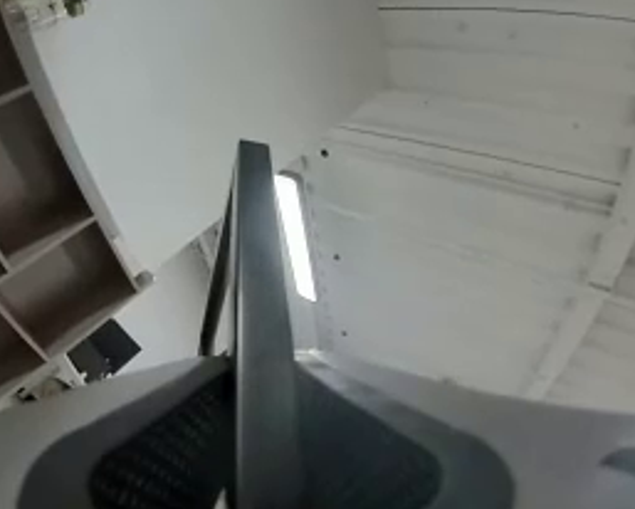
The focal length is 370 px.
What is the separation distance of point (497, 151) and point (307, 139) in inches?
38.80

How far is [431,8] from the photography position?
145.3cm

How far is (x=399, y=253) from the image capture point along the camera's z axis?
263.7 centimetres

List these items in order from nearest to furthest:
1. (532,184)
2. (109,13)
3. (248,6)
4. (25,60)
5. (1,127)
(25,60) → (1,127) → (109,13) → (248,6) → (532,184)

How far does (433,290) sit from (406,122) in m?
1.234

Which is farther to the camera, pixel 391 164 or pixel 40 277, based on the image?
pixel 391 164

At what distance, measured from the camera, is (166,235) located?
1043 mm

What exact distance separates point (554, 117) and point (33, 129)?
191.5 centimetres

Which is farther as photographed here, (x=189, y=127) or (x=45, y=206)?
(x=189, y=127)

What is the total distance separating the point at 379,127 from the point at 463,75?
22.63 inches

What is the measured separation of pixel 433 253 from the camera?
2.454 meters

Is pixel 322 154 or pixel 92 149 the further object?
pixel 322 154

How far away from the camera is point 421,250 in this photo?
2.507 metres

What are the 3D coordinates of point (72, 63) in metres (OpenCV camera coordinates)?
(-0.518, -0.403, 0.612)

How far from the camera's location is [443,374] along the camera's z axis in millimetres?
3285

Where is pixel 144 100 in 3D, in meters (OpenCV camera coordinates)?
(-0.425, -0.381, 0.802)

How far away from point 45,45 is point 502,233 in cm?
220.8

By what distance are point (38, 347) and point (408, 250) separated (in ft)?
7.382

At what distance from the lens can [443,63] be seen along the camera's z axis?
5.288 feet

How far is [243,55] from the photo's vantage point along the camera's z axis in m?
1.008

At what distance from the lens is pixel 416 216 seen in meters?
2.337

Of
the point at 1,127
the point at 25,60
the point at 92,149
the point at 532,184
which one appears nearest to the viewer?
the point at 25,60

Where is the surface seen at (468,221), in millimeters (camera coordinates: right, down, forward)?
(864, -170, 2141)
